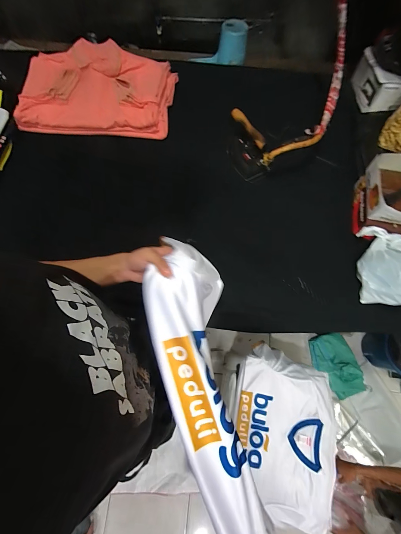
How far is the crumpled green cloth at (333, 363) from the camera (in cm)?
139.1
